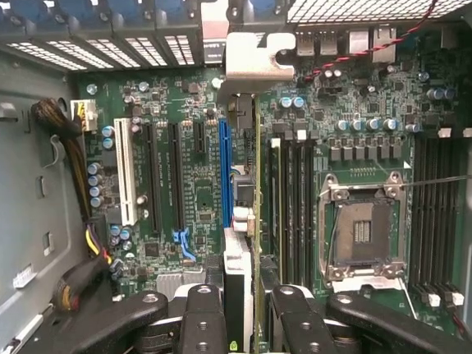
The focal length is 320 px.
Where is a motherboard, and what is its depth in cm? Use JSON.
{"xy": [358, 128], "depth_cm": 25.9}
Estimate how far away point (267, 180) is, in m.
0.270
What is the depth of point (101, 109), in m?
0.261
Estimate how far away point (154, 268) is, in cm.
28.0
